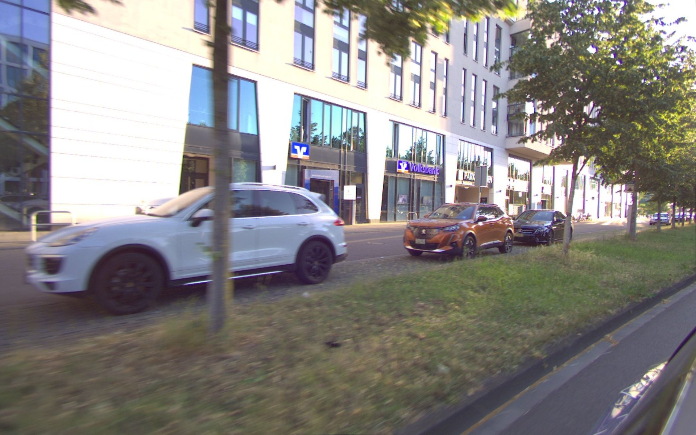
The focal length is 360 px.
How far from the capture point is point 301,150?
64.0ft

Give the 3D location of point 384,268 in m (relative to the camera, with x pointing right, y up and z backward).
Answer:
(0.91, -1.17, -8.02)

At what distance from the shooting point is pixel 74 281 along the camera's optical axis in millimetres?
4083

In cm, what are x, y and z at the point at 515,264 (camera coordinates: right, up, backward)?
(369, -105, -770)

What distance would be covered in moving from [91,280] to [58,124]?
11.2 m

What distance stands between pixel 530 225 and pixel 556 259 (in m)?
5.65

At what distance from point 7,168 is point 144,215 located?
553 inches

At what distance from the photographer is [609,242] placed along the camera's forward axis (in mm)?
13717

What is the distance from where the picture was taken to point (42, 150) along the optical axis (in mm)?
12445

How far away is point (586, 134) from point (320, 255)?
8.17 meters

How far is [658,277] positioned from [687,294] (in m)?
0.50

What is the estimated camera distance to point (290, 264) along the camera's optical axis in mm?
5984

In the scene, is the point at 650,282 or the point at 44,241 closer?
the point at 44,241

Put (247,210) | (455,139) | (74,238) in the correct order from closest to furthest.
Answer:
(74,238) → (247,210) → (455,139)

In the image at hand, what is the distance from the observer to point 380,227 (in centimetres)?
1938

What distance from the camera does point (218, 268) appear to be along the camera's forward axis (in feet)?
16.9

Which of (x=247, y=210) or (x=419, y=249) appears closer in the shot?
(x=247, y=210)

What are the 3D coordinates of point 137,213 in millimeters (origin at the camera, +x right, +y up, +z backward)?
(-2975, -1, -5190)

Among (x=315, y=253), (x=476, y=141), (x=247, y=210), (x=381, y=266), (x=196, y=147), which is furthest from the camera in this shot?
(x=476, y=141)

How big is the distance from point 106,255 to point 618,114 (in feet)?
37.6

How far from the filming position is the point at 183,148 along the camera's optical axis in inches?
607

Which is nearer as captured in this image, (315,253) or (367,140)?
(315,253)

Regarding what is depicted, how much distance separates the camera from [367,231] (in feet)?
55.7
